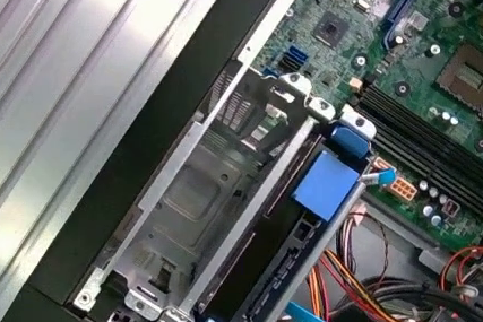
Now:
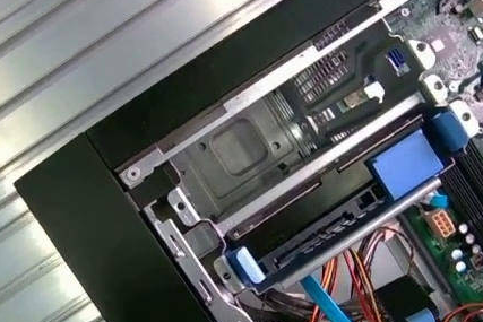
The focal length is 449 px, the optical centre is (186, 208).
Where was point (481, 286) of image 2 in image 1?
[463, 229]
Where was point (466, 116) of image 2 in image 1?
[360, 122]
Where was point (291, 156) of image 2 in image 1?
[242, 181]
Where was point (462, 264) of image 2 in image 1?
[436, 218]
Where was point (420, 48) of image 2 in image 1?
[293, 78]
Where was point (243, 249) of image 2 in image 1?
[210, 321]
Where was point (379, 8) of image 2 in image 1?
[243, 61]
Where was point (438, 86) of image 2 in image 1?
[323, 106]
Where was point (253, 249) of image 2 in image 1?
[220, 316]
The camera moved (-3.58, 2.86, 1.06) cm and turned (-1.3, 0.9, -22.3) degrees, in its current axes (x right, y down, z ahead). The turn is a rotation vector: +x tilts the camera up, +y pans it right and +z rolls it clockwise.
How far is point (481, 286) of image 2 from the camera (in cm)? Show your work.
In image 1: (463, 229)
Lens distortion: small
Without the rotation = (463, 229) rotated by (1.3, -0.9, 22.3) degrees = (426, 320)
Shift in x = 426 - 481 = -55 px
Pixels from centre = 426 - 186 = 240 px
Depth = (focal length · move right - pixels from centre · move ahead) / shift = (449 · (-3.58) - 240 · 1.06) / (-55) = (-1607.42 - 254.4) / (-55) = -1861.82 / (-55) = 33.9 cm
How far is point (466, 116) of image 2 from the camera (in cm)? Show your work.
In image 1: (360, 122)
Lens distortion: small
Without the rotation = (360, 122) rotated by (1.3, -0.9, 22.3) degrees = (374, 183)
Shift in x = 374 - 466 = -92 px
Pixels from centre = 374 - 186 = 188 px
Depth = (focal length · move right - pixels from centre · move ahead) / shift = (449 · (-3.58) - 188 · 1.06) / (-92) = (-1607.42 - 199.28) / (-92) = -1806.7 / (-92) = 19.6 cm
